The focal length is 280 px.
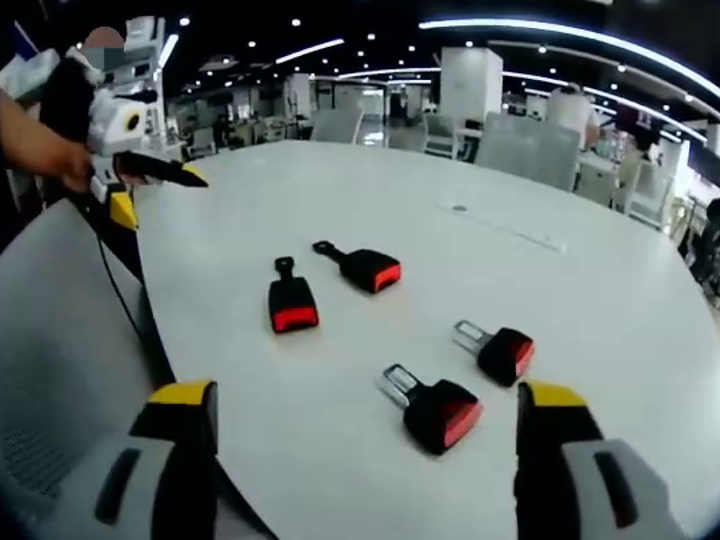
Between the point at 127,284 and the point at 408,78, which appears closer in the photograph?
the point at 127,284

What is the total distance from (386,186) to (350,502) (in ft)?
2.358

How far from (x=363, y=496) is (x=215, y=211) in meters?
0.645

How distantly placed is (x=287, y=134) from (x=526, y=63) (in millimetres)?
5224

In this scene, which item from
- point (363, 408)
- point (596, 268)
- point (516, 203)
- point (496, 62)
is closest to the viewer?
point (363, 408)

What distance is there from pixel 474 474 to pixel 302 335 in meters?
0.213

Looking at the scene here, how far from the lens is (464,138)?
3063 millimetres

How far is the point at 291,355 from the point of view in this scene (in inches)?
10.39

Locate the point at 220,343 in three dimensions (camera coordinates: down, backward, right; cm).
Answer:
(8.0, -27.0, -14.9)

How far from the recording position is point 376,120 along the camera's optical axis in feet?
18.367

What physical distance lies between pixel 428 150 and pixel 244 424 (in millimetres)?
3257

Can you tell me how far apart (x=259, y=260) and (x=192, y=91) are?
6.972 m

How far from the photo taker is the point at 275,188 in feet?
2.397

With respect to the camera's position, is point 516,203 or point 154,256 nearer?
point 154,256

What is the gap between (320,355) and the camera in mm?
265

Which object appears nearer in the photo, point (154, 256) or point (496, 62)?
point (154, 256)

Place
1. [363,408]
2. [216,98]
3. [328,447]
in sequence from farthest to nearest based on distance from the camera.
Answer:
[216,98]
[363,408]
[328,447]

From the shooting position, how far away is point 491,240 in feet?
1.564

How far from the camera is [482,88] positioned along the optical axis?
3.794 m

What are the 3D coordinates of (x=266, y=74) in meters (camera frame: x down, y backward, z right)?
(-4.637, -5.231, -2.214)

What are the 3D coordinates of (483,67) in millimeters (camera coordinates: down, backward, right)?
(-3479, -3598, 2165)

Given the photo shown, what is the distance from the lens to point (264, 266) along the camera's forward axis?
1.316 feet

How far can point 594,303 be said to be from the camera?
0.318 meters
